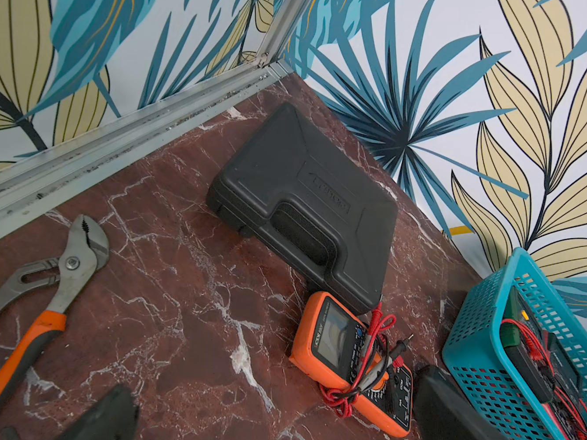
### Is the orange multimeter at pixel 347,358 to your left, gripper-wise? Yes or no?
No.

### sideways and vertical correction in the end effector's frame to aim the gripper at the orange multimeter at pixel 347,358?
Right by 7.4 cm; down by 17.0 cm.

